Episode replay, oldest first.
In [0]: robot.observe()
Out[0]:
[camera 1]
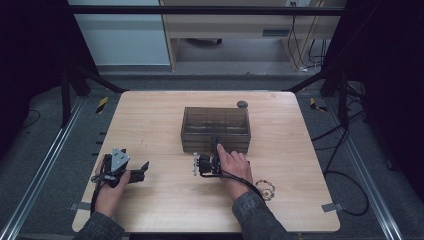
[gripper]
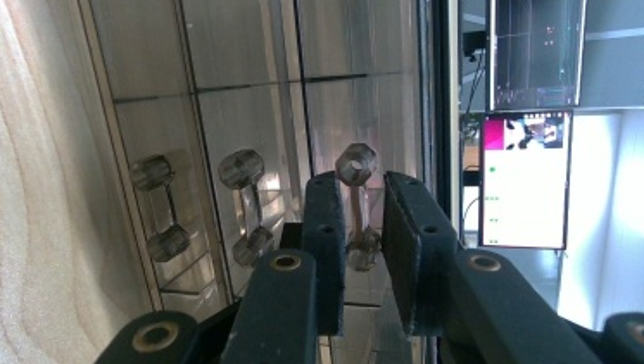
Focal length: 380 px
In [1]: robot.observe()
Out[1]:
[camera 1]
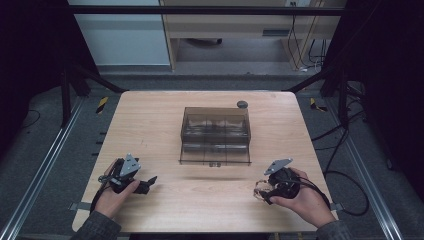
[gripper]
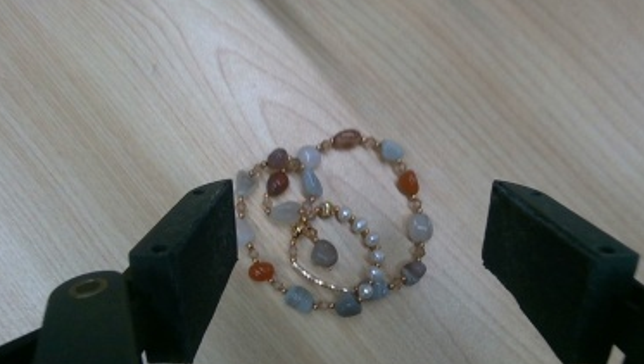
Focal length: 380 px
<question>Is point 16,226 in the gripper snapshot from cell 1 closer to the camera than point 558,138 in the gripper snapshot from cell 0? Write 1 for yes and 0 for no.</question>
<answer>1</answer>
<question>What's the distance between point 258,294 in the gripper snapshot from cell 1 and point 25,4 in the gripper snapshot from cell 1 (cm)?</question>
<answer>Around 14.5 cm</answer>
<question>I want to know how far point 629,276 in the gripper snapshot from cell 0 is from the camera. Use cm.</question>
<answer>Around 291.5 cm</answer>
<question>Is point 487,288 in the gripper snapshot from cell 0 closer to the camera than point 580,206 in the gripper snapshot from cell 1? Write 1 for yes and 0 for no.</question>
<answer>1</answer>
